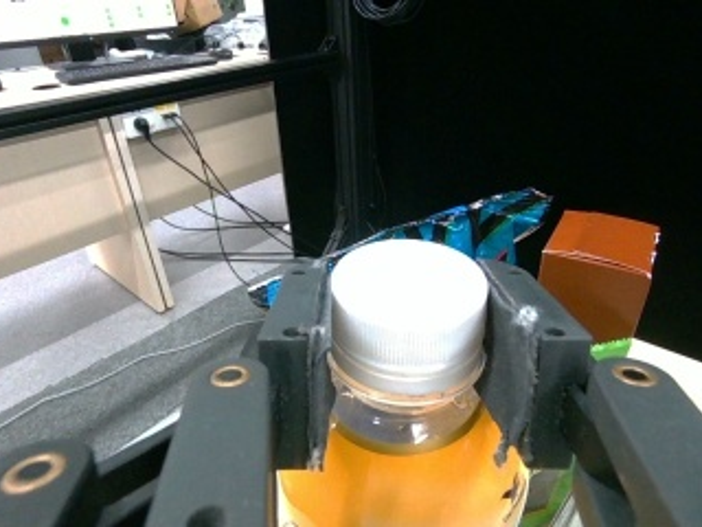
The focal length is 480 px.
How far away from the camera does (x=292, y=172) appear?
1.354 m

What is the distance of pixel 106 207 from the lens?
4.528 feet

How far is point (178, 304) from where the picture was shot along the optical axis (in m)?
1.686

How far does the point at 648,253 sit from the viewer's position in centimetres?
22.1

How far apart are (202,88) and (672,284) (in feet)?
3.442

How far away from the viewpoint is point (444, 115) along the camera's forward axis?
3.816 feet

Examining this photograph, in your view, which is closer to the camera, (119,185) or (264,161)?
(119,185)

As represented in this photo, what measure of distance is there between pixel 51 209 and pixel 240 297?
2.104 ft

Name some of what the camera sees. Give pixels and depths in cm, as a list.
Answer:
- orange drink bottle (404, 438): 7.8 cm

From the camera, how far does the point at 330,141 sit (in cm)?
134.9

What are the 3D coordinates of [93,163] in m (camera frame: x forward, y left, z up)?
(1.313, 0.703, 0.272)

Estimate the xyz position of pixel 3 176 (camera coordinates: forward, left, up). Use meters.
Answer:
(1.168, 0.842, 0.210)

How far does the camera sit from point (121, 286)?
1.801m

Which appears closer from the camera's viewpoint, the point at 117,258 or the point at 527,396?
the point at 527,396

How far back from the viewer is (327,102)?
1282 millimetres

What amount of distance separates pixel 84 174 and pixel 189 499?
1468 mm

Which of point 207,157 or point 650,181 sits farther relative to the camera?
point 207,157

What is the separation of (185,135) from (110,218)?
1.074ft
